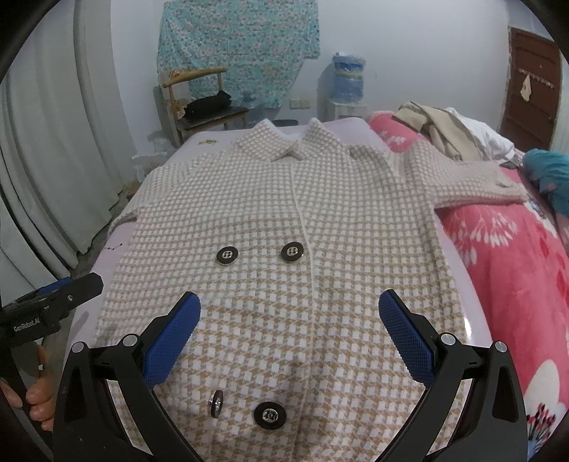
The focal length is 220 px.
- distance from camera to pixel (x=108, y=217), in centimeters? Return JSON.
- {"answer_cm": 107.4}
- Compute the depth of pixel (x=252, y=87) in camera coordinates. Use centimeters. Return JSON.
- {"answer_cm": 145.4}
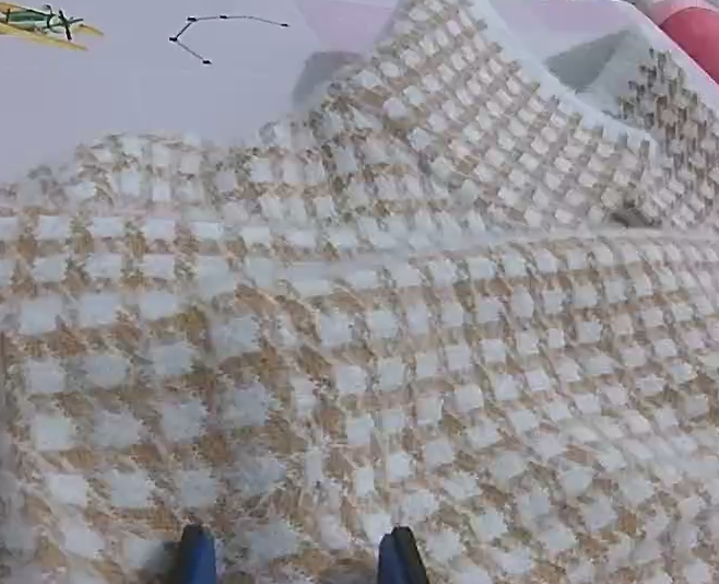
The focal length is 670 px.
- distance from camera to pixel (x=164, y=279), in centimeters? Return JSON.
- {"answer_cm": 15.0}
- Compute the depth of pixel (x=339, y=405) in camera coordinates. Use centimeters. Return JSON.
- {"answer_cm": 13.5}
